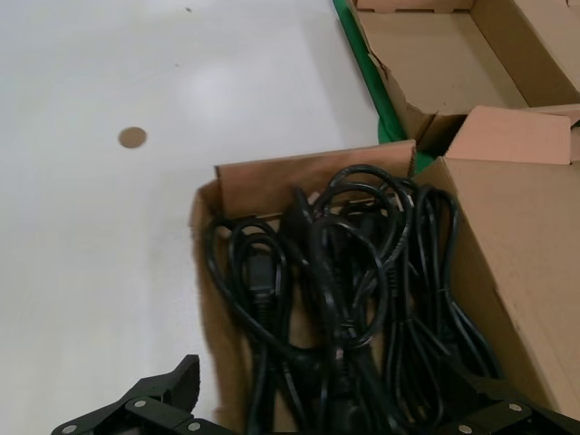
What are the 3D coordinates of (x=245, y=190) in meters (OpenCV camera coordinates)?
(-0.038, -0.024, 0.290)

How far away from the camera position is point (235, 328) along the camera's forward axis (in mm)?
265

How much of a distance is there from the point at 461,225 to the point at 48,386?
339 mm

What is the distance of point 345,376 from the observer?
204 millimetres

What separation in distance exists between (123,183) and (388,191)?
239 mm

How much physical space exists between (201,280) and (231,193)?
77 mm

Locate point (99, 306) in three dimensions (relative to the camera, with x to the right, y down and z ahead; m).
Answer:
(-0.151, 0.068, 0.276)

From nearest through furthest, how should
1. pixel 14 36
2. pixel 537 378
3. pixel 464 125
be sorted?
pixel 537 378 < pixel 464 125 < pixel 14 36

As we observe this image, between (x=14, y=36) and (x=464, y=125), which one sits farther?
(x=14, y=36)

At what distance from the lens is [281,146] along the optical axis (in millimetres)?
363

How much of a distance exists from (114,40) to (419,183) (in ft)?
1.240

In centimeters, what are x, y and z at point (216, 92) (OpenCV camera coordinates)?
(-8.3, -13.9, 38.7)

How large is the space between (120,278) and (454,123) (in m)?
0.329

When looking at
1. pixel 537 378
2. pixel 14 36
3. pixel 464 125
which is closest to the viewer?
pixel 537 378

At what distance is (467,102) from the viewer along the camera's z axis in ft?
1.354

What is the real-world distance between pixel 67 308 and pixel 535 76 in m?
0.536

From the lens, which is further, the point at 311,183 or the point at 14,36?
the point at 14,36

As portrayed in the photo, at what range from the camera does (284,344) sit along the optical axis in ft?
0.801

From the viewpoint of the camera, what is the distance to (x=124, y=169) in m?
0.333

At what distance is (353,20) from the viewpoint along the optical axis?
44.3 cm

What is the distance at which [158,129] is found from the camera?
35.8 centimetres

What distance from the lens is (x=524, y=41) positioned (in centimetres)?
42.1
